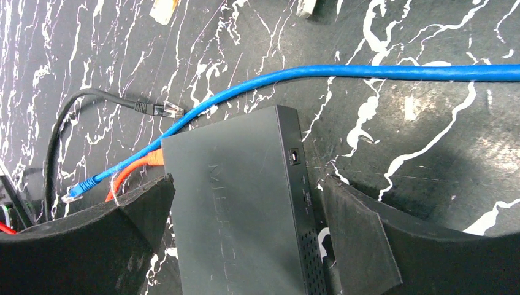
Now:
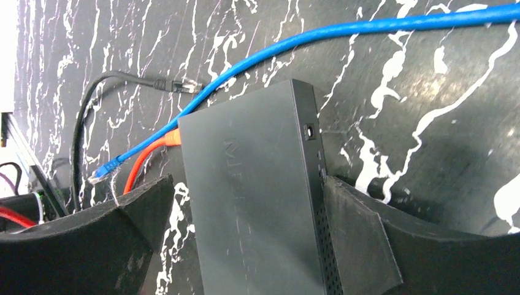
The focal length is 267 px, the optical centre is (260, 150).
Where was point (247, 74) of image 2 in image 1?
[229, 104]
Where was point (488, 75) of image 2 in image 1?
[451, 126]
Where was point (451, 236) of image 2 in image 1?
on the gripper
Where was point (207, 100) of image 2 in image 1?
[189, 125]
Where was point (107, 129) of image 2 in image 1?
[85, 145]
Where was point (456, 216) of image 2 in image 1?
hidden
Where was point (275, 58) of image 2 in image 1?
[256, 90]
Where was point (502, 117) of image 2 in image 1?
[463, 166]
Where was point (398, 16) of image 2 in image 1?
[372, 64]
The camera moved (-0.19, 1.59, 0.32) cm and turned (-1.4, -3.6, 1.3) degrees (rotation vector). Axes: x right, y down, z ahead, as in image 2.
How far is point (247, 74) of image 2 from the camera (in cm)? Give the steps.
Match in image 1: (229, 104)
Lens distortion: small
Without the rotation = (229, 104) rotated by (1.4, 3.6, -1.3) degrees = (245, 98)
Shift in y = 98 - 74 = 24 px
Pixels from centre = 98 - 150 = -52 px
Depth = (focal length * move down - pixels from centre * move ahead) / shift = (267 * 1.59 - (-52) * 0.32) / 24 = (424.53 - (-16.64)) / 24 = 441.17 / 24 = 18.4 cm
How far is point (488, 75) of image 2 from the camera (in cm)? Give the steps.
Match in image 1: (451, 126)
Lens distortion: small
Without the rotation = (451, 126) rotated by (1.4, 3.6, -1.3) degrees = (477, 113)
Shift in y = 113 - 75 = 38 px
Pixels from centre = 113 - 150 = -37 px
Depth = (focal length * move down - pixels from centre * move ahead) / shift = (267 * 1.59 - (-37) * 0.32) / 38 = (424.53 - (-11.84)) / 38 = 436.37 / 38 = 11.5 cm
